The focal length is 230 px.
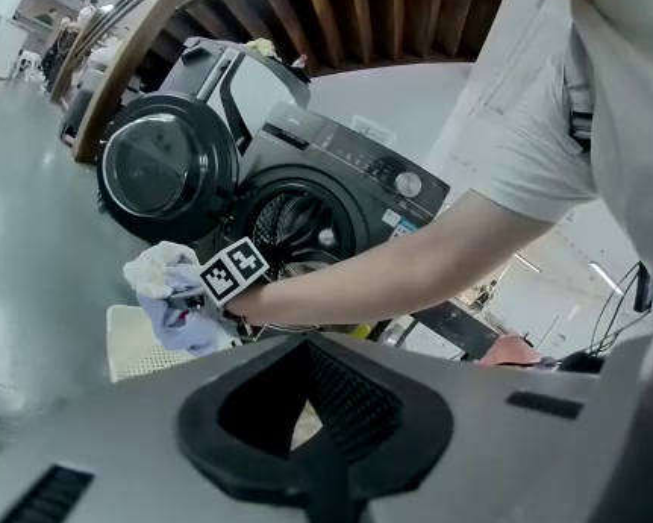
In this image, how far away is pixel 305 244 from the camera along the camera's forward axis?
1.02m

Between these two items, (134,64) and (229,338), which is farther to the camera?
(134,64)

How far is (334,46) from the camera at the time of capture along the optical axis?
1.42 metres

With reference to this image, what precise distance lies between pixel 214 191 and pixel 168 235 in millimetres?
219

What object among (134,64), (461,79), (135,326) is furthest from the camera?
(461,79)

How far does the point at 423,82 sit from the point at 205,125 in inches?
83.65

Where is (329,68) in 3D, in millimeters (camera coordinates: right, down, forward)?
(78, -1857, 1745)

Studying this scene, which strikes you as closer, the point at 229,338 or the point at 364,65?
the point at 229,338

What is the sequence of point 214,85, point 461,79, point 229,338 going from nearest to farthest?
point 229,338 → point 214,85 → point 461,79

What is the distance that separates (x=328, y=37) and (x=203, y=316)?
2.09 metres

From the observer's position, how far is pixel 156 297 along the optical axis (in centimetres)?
33.5

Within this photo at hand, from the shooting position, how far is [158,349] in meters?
0.55

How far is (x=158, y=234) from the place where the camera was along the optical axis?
0.62 meters

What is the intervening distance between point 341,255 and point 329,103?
1.92 m

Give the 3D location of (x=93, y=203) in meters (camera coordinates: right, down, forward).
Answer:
(-1.233, -0.246, 0.829)

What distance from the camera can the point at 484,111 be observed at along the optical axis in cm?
206.8

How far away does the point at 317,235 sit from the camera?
3.298 feet

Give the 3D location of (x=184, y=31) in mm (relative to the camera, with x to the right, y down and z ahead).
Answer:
(-1088, -1756, 1001)

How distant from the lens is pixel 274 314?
1.164ft

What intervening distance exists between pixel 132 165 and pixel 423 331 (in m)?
3.36

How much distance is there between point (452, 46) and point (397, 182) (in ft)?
6.64

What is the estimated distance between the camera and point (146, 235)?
614mm

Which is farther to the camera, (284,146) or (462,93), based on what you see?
(462,93)
